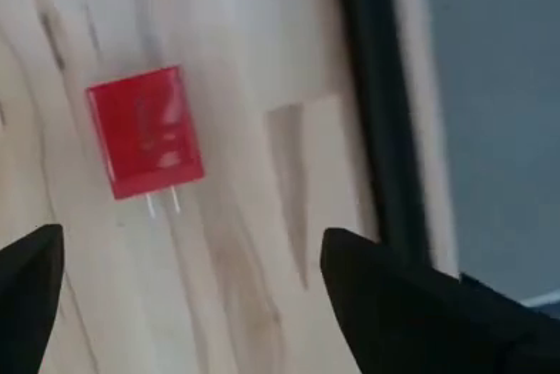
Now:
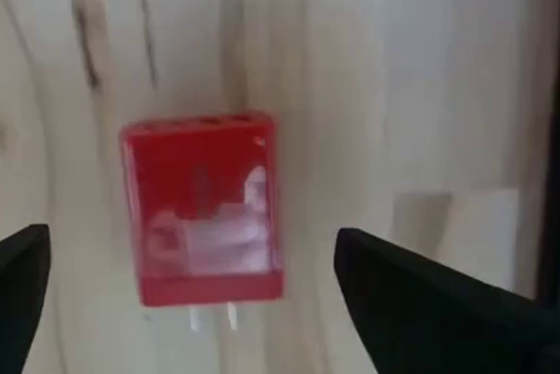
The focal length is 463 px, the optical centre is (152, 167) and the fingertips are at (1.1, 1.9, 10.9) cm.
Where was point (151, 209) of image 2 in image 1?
[111, 133]
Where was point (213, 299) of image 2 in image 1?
[160, 185]
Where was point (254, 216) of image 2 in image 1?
[177, 127]
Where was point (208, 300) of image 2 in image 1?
[157, 187]
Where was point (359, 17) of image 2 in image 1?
out of view
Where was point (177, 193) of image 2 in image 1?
[126, 120]
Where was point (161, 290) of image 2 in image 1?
[126, 184]
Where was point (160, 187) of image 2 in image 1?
[115, 118]
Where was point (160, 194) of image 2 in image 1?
[115, 124]
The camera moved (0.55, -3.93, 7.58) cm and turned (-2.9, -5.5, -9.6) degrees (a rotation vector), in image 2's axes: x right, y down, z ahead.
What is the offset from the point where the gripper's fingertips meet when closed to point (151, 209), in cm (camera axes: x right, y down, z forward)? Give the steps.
Match in image 1: (111, 133)
Lens distortion: small
With the camera's turn undone = (111, 133) rotated by (2.9, 5.5, 9.6) degrees = (163, 107)
Parallax in y = 107 - 209 = -102 px
Pixels from centre = 107 - 167 = -60 px
Depth = (focal length * move down - pixels from centre * move ahead) / parallax = (463 * (-3.93) - (-60) * 7.58) / (-102) = (-1819.59 - (-454.8)) / (-102) = -1364.79 / (-102) = 13.4 cm
Right of the camera = (x - centre x) * depth / focal length = (151 - 152) * 13.4 / 463 = 0.0 cm
Down from the camera = (y - centre y) * depth / focal length = (209 - 167) * 13.4 / 463 = 1.2 cm
From the fingertips = (right, down, depth) - fingertips = (0.0, 1.2, 13.4) - (1.1, 1.9, 10.9) = (-1.1, -0.7, 2.5) cm
Between the fingers? no
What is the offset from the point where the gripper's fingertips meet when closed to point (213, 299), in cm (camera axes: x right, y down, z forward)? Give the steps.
Match in image 1: (160, 185)
Lens distortion: small
With the camera's turn undone = (160, 185) rotated by (2.9, 5.5, 9.6) degrees = (203, 167)
Parallax in y = 167 - 299 = -132 px
Pixels from centre = 167 - 167 = 0 px
Depth = (focal length * move down - pixels from centre * move ahead) / parallax = (463 * (-3.93) - 0 * 7.58) / (-132) = (-1819.59 - 0) / (-132) = -1819.59 / (-132) = 13.8 cm
Right of the camera = (x - centre x) * depth / focal length = (213 - 152) * 13.8 / 463 = 1.8 cm
Down from the camera = (y - centre y) * depth / focal length = (299 - 167) * 13.8 / 463 = 3.9 cm
From the fingertips = (right, down, depth) - fingertips = (1.8, 3.9, 13.8) - (1.1, 1.9, 10.9) = (0.7, 2.0, 2.9) cm
Between the fingers? no
